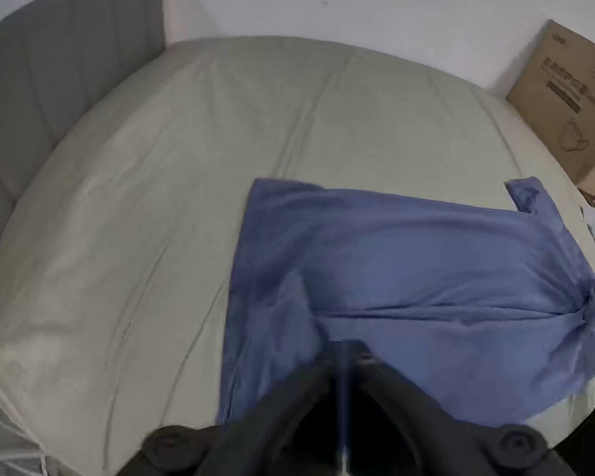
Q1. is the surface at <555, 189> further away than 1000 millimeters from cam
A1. no

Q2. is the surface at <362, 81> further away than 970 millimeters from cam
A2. no

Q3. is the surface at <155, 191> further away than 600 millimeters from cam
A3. no

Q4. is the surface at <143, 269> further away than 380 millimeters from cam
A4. no

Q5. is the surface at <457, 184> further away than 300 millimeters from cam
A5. yes

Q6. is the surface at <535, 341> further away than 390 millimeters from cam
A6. no

